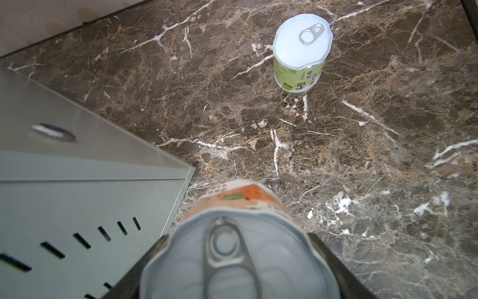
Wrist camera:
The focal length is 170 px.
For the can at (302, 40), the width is 0.070 m.
